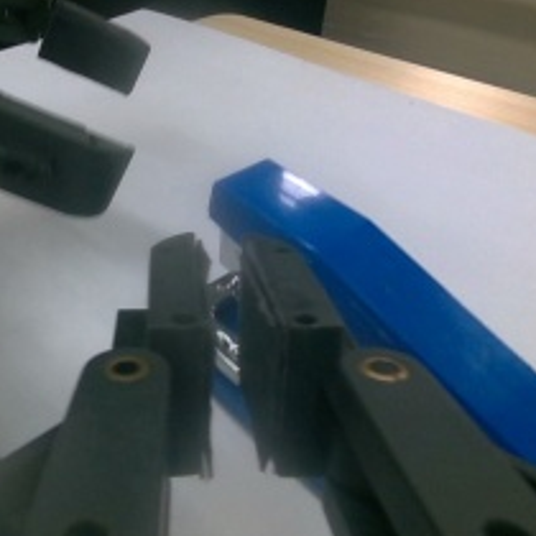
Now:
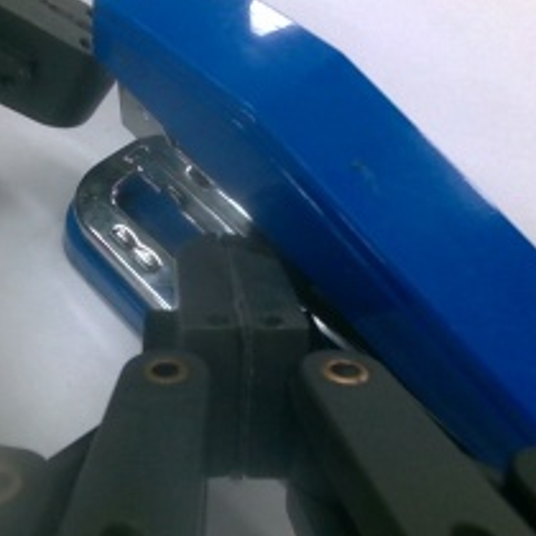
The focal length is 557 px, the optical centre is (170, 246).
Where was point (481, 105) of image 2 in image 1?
[480, 256]
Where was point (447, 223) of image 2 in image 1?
[440, 319]
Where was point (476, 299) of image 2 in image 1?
[460, 365]
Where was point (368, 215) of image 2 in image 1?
[389, 312]
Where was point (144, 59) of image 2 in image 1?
[245, 220]
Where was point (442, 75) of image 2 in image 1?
[449, 234]
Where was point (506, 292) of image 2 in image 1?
[480, 361]
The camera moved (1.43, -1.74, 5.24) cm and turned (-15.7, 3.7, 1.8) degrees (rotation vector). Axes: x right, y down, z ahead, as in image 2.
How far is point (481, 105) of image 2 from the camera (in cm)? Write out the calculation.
In image 1: (480, 256)
Lens distortion: small
With the camera's turn undone = (480, 256) rotated by (15.7, -3.7, -1.8) degrees = (442, 93)
Shift in x = 442 - 481 = -39 px
Pixels from centre = 442 - 170 = 272 px
Depth = (focal length × move right - pixels from centre × move ahead) / shift = (557 × 1.43 - 272 × 5.24) / (-39) = (796.51 - 1425.28) / (-39) = -628.77 / (-39) = 16.1 cm
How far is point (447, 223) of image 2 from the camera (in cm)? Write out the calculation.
In image 1: (440, 319)
Lens distortion: small
With the camera's turn undone = (440, 319) rotated by (15.7, -3.7, -1.8) degrees = (397, 158)
Shift in y = 158 - 223 = -65 px
Pixels from centre = 158 - 246 = -88 px
Depth = (focal length × move down - pixels from centre × move ahead) / shift = (557 × (-1.74) - (-88) × 5.24) / (-65) = (-969.18 - (-461.12)) / (-65) = -508.06 / (-65) = 7.8 cm
